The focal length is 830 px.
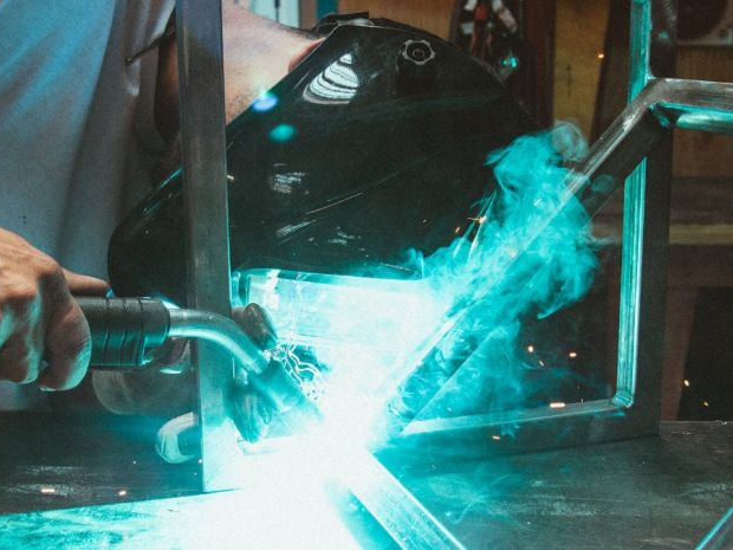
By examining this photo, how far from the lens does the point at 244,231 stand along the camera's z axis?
0.84m

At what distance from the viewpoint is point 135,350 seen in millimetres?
643

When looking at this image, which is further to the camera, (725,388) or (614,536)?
(725,388)

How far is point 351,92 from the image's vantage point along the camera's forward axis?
829 mm

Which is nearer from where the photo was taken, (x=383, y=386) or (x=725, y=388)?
(x=383, y=386)

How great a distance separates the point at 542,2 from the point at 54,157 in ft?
4.79

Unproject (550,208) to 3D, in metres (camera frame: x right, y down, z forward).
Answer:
(0.17, -0.06, 0.80)

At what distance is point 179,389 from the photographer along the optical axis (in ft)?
3.28

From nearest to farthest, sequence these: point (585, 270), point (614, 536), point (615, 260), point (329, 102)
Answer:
point (614, 536) < point (329, 102) < point (585, 270) < point (615, 260)

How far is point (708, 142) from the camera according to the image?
9.92 feet

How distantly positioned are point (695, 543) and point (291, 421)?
1.09ft

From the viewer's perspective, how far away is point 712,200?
2.26 metres

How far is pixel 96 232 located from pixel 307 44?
378 millimetres

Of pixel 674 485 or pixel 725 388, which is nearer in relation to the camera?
pixel 674 485

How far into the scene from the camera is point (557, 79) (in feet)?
8.04

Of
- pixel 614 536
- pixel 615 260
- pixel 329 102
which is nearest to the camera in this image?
pixel 614 536

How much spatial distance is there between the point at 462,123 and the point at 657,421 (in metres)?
0.38

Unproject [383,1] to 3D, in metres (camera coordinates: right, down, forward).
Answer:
(0.04, -0.75, 2.27)

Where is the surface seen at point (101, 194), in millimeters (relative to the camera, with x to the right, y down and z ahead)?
(-355, -107, 1081)

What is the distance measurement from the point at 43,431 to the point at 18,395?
0.25 meters

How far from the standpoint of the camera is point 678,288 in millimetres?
1990

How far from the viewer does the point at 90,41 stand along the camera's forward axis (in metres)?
0.99

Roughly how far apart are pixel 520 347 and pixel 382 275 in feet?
0.80
